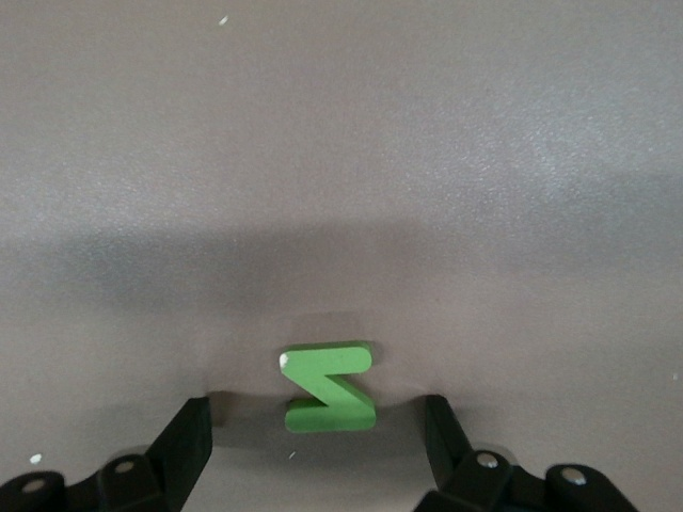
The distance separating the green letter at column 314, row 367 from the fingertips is 33 mm.
